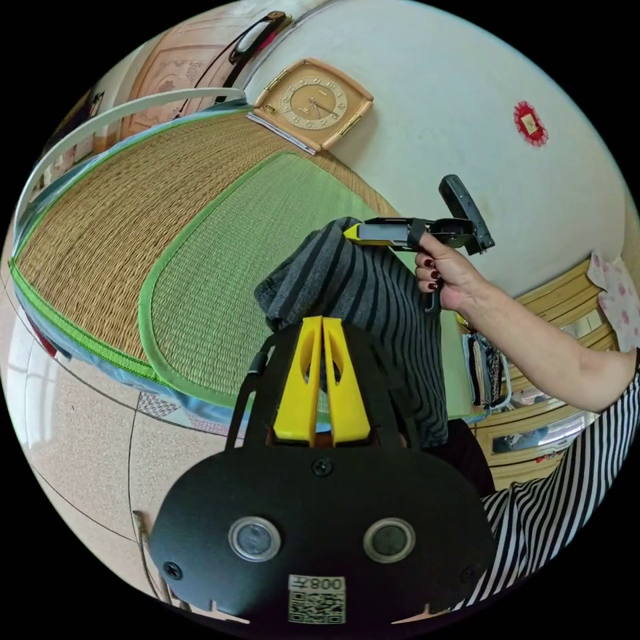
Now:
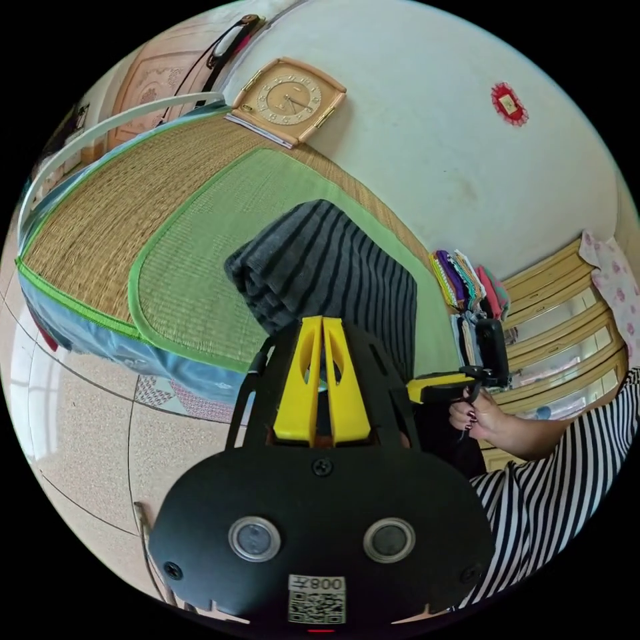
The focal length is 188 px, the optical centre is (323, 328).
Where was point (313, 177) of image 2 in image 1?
[337, 188]
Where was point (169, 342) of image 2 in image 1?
[193, 386]
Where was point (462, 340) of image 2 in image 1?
[472, 361]
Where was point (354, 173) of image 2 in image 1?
[374, 184]
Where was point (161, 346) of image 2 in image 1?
[184, 390]
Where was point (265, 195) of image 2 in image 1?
[292, 205]
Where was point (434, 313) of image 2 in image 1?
[449, 333]
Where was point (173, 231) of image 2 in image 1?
[192, 242]
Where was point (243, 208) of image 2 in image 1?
[271, 219]
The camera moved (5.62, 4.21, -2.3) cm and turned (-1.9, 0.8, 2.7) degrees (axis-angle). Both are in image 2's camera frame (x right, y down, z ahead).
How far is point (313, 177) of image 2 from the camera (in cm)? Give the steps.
Match in image 1: (337, 188)
Lens distortion: too large to triangulate
Depth by eye ~ 56.8 cm
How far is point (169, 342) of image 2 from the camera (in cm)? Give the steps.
Match in image 1: (193, 386)
Lens distortion: too large to triangulate
Depth by eye ~ 18.0 cm
